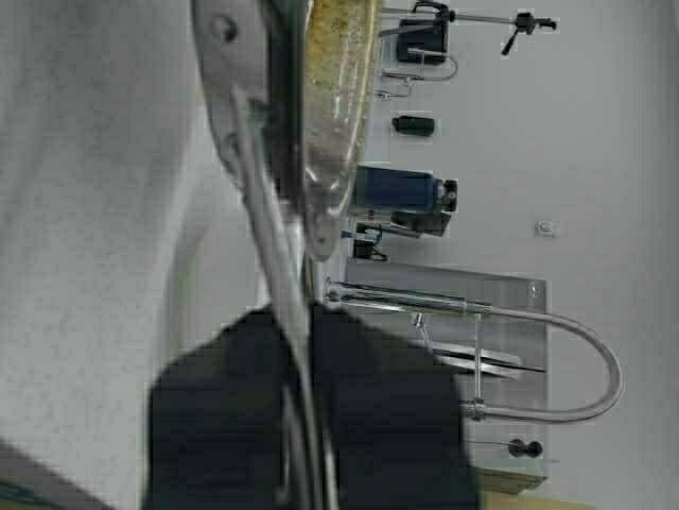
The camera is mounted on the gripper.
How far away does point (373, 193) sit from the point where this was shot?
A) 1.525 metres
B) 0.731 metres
A)
